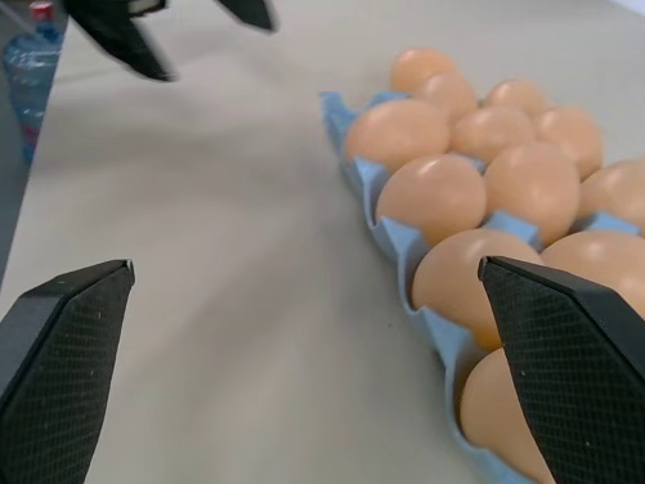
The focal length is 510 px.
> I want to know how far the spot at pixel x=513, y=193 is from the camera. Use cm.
23 cm.
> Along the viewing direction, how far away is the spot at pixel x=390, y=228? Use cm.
21 cm or so.
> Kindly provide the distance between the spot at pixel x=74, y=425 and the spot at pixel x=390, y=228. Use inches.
The distance is about 6 in.
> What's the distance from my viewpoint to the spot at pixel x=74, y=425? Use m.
Estimated at 0.07 m.
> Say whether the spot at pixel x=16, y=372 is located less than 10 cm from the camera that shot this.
yes
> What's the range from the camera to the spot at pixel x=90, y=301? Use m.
Approximately 0.08 m.
